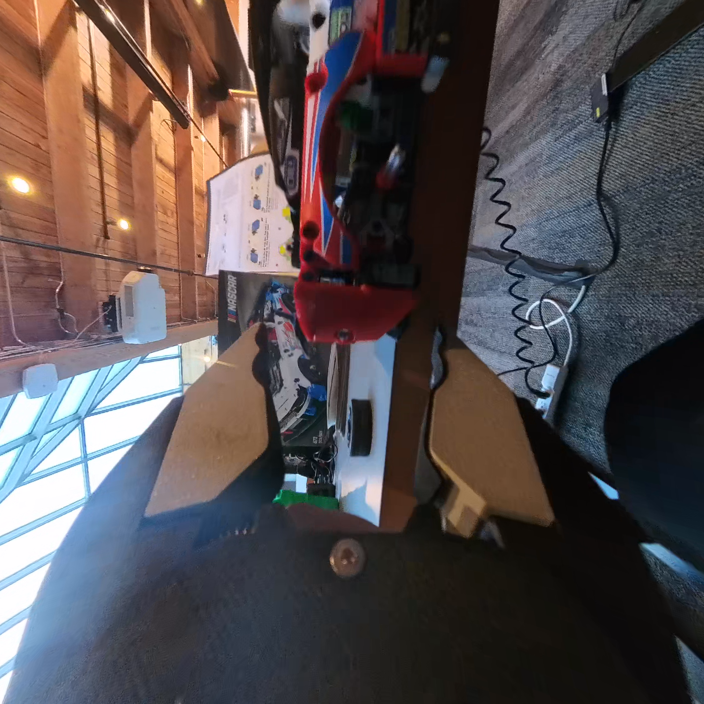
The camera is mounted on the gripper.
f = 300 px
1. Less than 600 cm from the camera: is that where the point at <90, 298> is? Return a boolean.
true
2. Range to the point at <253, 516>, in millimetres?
~70 mm
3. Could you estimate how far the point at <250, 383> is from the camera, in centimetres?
~9.3 cm
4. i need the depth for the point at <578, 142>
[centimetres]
~87.8 cm
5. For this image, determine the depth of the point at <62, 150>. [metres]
~2.880 m
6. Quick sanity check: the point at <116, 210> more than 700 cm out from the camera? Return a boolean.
false
